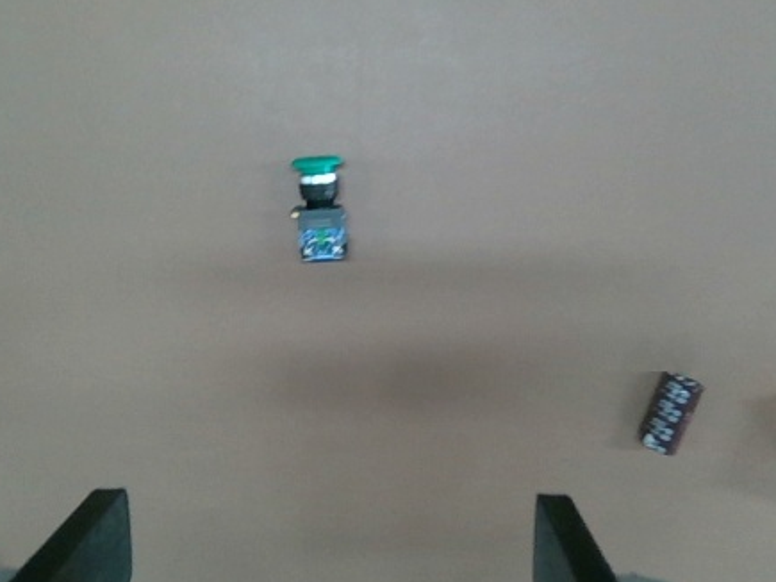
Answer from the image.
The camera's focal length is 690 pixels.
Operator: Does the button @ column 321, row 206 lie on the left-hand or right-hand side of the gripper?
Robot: Left.
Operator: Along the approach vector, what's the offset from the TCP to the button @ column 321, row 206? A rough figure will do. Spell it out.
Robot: Fifteen inches.
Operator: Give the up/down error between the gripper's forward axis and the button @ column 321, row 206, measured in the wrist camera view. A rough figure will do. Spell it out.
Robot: Two inches up.
